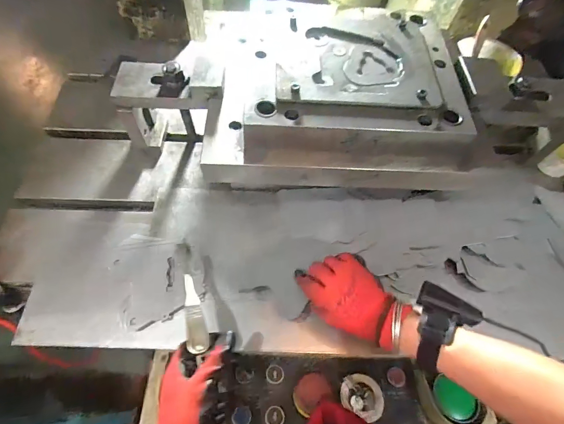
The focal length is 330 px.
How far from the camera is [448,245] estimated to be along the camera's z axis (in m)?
0.551

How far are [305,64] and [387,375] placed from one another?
0.513 meters

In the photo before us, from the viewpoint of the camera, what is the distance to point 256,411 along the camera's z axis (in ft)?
1.692

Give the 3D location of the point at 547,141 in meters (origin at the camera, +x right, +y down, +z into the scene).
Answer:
(0.501, -0.133, 0.641)

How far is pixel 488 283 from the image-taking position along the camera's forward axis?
0.550 metres

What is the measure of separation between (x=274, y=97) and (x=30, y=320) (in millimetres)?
484

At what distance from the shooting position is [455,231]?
1.813 ft

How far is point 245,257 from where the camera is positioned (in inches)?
21.48

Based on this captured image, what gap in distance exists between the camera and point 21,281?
1.690ft

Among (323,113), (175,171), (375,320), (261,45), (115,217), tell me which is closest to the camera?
(375,320)

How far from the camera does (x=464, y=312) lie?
40.3cm

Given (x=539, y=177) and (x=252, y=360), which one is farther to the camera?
(x=539, y=177)

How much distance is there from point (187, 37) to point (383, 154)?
58.7 centimetres

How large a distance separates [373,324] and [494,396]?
0.420 feet

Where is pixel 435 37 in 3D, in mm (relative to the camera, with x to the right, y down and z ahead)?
(247, -280, 539)

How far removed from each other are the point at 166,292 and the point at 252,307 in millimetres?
134

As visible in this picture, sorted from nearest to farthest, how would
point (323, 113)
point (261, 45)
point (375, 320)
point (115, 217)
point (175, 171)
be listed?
point (375, 320)
point (323, 113)
point (261, 45)
point (115, 217)
point (175, 171)

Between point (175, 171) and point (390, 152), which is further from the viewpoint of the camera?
point (175, 171)

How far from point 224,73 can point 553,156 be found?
0.646 m

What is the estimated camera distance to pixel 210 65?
508 mm

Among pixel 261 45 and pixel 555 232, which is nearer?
pixel 261 45

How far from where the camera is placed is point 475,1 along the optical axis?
2.444 feet

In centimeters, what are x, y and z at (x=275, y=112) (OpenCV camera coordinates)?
(-0.9, -13.5, 45.2)
